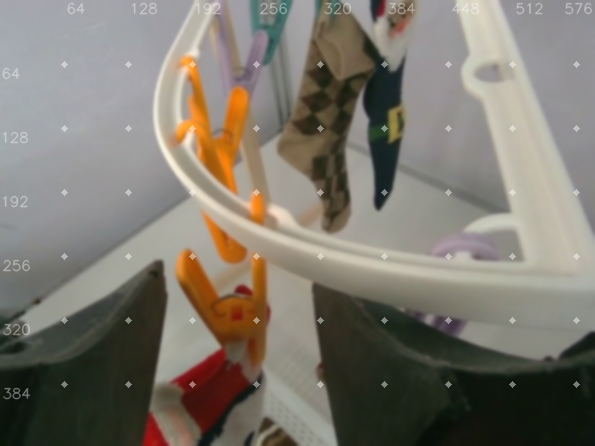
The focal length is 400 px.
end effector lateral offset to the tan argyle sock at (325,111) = right: 3.0 inches
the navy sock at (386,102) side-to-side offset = right: 5.1 inches
